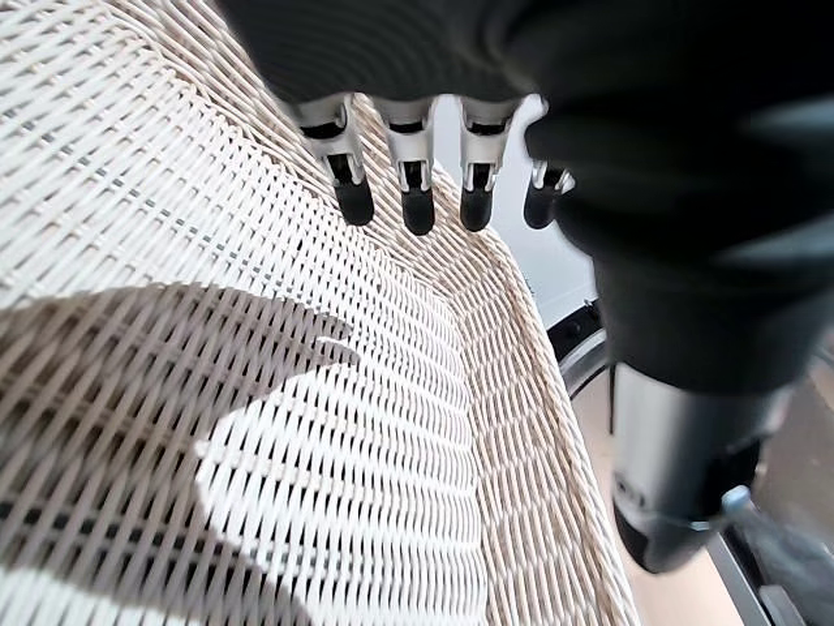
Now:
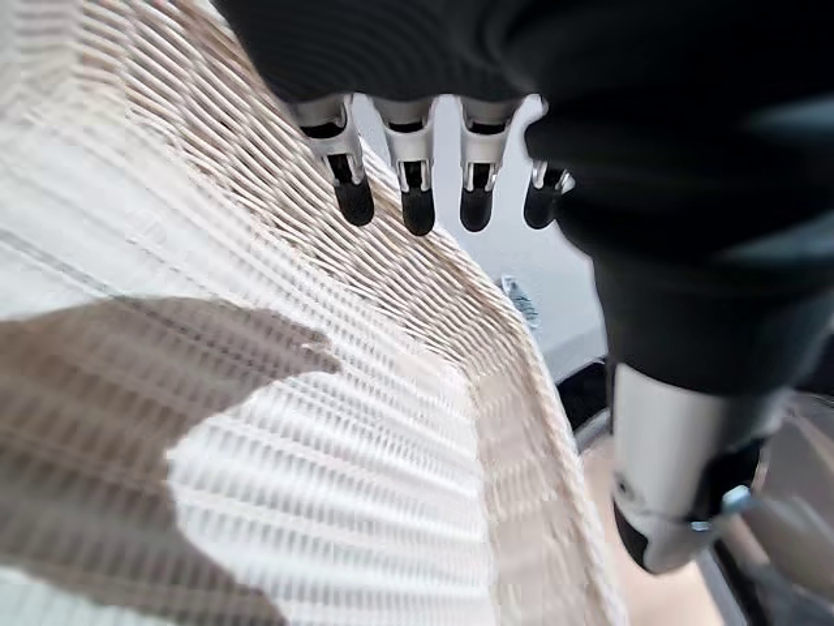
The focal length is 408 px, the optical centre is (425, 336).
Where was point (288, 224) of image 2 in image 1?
[270, 141]
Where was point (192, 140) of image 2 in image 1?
[169, 44]
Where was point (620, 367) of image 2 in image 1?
on the gripper
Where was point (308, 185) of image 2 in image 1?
hidden
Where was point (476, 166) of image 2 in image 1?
on the gripper
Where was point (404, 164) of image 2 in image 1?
on the gripper
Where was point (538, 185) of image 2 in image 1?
on the gripper
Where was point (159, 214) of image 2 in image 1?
[136, 109]
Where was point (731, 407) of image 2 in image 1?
on the gripper
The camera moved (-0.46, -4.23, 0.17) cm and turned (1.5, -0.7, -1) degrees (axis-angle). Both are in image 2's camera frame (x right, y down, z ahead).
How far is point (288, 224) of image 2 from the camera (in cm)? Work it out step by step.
Same point in image 1: (270, 141)
Lens distortion: small
Without the rotation = (270, 141) rotated by (-1.5, 0.7, 1) degrees = (281, 152)
Shift in y = 152 - 224 = -72 px
Pixels from centre = 152 - 336 = -184 px
Depth = (focal length × move down - pixels from centre × move ahead) / shift = (408 × (-4.23) - (-184) × 0.17) / (-72) = (-1725.84 - (-31.28)) / (-72) = -1694.56 / (-72) = 23.5 cm
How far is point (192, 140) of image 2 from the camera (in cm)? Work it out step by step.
Same point in image 1: (169, 44)
Lens distortion: small
Without the rotation = (169, 44) rotated by (-1.5, 0.7, 1) degrees = (185, 58)
Shift in y = 58 - 140 = -82 px
Pixels from centre = 58 - 336 = -278 px
Depth = (focal length × move down - pixels from centre × move ahead) / shift = (408 × (-4.23) - (-278) × 0.17) / (-82) = (-1725.84 - (-47.26)) / (-82) = -1678.58 / (-82) = 20.5 cm
